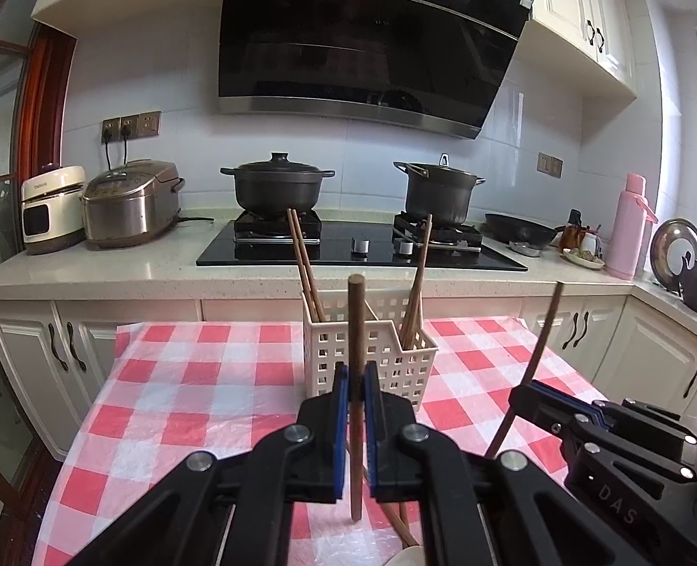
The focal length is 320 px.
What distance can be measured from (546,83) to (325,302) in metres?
1.53

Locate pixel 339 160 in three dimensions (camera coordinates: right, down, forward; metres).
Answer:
(-0.033, -0.433, 1.062)

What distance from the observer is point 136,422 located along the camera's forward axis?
12.08 inches

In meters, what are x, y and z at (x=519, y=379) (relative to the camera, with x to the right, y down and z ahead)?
(0.286, 0.160, 0.457)

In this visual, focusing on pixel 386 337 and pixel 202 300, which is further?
pixel 202 300

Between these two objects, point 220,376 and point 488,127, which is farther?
point 488,127

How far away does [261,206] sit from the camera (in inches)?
28.64

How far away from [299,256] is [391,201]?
86.6 cm

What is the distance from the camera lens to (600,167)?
1.10 meters

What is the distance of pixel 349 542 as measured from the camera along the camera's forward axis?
21.3 cm

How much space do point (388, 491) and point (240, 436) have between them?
32.5 cm

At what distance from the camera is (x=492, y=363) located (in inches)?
19.80

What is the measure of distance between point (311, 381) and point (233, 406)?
130 mm

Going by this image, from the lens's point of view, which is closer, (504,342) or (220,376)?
(220,376)

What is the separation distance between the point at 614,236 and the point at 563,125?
677mm

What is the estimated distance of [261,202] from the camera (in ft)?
2.37

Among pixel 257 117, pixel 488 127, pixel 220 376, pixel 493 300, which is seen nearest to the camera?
pixel 220 376

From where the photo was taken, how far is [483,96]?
88.2 centimetres

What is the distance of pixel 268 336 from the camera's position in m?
0.54

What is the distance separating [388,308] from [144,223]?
667 millimetres

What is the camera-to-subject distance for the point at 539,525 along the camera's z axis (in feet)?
0.13

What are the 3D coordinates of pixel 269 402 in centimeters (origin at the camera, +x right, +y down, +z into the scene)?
(-10.5, 15.6, 38.6)

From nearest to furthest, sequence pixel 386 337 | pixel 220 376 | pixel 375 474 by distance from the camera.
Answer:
1. pixel 375 474
2. pixel 386 337
3. pixel 220 376
